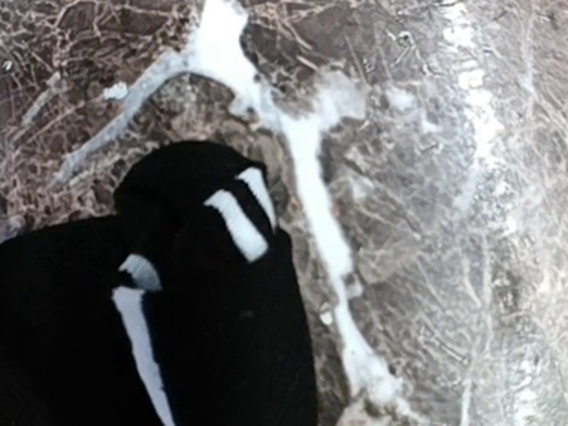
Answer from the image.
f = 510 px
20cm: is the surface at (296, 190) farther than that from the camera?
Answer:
nope
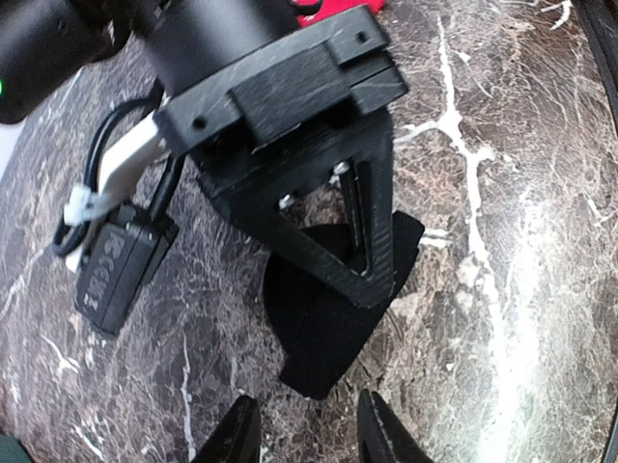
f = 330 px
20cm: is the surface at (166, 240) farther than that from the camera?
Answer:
nope
